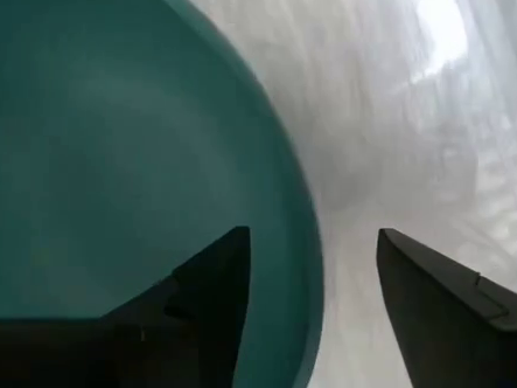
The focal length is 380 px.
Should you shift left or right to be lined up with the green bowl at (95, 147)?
left
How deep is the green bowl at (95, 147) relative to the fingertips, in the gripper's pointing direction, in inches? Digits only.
1.6
